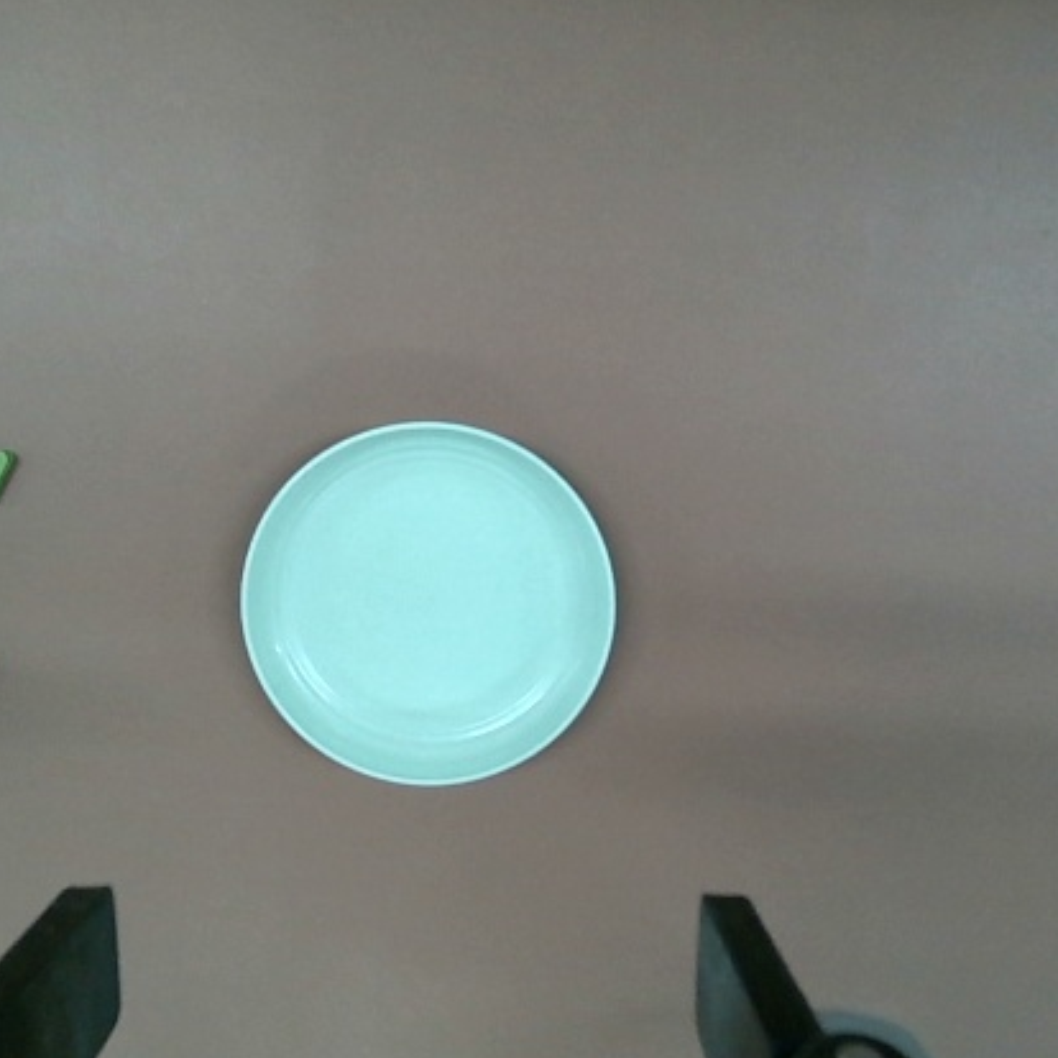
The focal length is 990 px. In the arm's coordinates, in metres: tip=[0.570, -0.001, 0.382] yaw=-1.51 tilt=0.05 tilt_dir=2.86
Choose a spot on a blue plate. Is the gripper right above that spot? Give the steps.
Blue plate: pixel (428, 576)
Spot straight below the gripper: (467, 550)
Offset right in the picture ≈ -0.021 m
Offset up in the picture ≈ -0.014 m
Picture right, in the arm's axes = (cos(yaw), sin(yaw)) = (cos(-1.51), sin(-1.51)) = (0.061, -0.998)
Picture up, in the arm's axes = (-sin(yaw), cos(yaw)) = (0.998, 0.061)
Move = offset right × picture right + offset up × picture up = -0.021 × (0.061, -0.998) + (-0.014) × (0.998, 0.061) = (-0.015, 0.020) m
Goal = tip + move = (0.570, -0.001) + (-0.015, 0.020) = (0.555, 0.019) m
Distance to move = √((-0.015)² + 0.020²) = 0.025 m
Lined up (within 0.02 m)? 0.025 ≥ 0.02, so no
